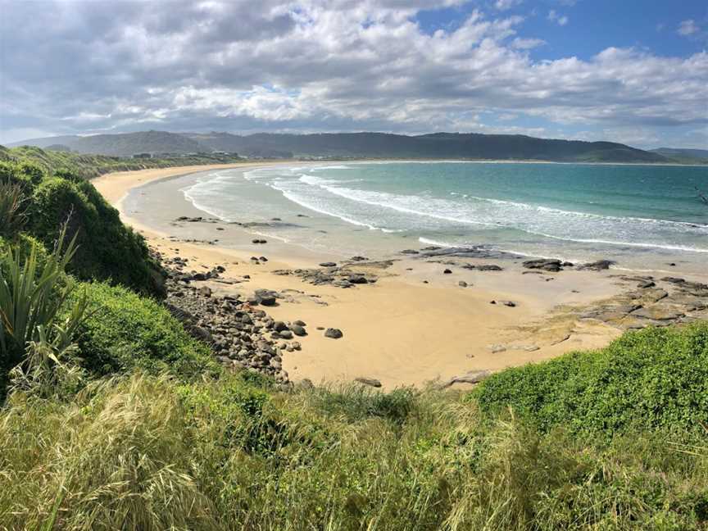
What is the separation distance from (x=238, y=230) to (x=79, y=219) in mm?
17126

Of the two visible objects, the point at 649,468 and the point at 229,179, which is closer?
the point at 649,468

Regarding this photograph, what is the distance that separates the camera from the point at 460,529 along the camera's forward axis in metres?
3.09

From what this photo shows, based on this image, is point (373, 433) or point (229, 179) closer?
point (373, 433)

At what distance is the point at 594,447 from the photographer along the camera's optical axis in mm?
4582

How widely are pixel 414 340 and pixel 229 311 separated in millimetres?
4901

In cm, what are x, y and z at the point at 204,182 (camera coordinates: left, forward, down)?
(1961, 6356, -1091)

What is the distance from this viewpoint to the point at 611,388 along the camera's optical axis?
20.9 feet

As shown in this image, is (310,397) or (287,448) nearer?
(287,448)

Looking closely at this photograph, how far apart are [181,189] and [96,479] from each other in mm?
52815

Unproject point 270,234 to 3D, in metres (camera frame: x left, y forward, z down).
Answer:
(4.66, 27.17, -1.72)

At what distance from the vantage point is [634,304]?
51.0 ft

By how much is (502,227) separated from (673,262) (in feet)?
35.2

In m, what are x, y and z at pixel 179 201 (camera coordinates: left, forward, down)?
(14.74, 41.03, -5.38)

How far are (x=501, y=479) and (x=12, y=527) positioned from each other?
10.00 feet

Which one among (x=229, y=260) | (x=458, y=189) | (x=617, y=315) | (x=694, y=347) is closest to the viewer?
(x=694, y=347)

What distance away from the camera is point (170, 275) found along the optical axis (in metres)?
15.4

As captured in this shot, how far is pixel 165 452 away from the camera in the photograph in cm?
339

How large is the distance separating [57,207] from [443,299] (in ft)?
37.0

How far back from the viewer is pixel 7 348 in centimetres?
543

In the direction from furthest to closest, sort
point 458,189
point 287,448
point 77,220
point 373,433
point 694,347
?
1. point 458,189
2. point 77,220
3. point 694,347
4. point 373,433
5. point 287,448

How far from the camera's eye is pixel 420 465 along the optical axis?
3.72 meters

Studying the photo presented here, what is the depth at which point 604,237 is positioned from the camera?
2780cm
